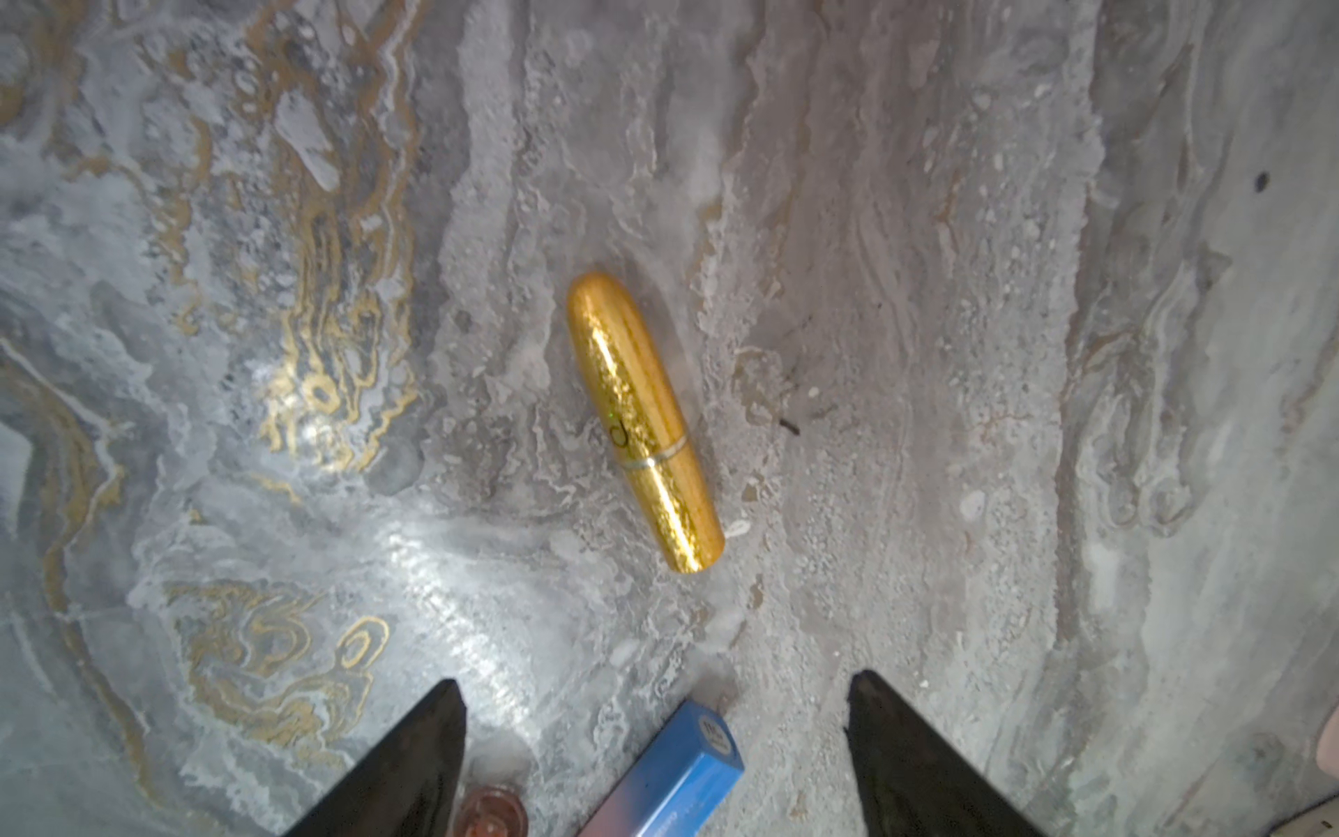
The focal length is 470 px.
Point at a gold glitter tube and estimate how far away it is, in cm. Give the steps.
Location: (634, 399)
Opposite edges: (608, 436), (678, 408)
Size in pixels = √((678 - 608)² + (436 - 408)²) = 75 px
Actual size ≈ 1.7 cm
Depth = focal length · actual size / size in pixels = 470 · 1.7 / 75 = 10.7 cm
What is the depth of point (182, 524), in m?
0.105
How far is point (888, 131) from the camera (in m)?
0.117
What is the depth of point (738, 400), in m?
0.128
